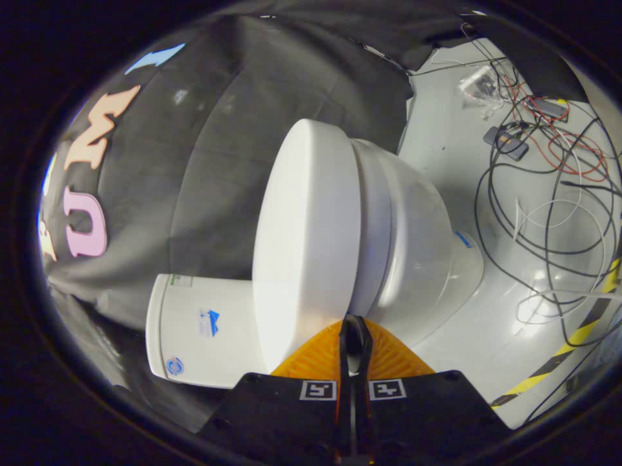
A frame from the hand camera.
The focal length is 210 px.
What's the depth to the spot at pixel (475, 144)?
~34 centimeters.
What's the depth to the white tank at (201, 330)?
~38 centimeters.
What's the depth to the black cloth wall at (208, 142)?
~55 centimeters.
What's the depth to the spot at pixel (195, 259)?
~66 centimeters.
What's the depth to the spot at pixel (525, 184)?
~22 centimeters.
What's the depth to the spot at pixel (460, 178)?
~38 centimeters.
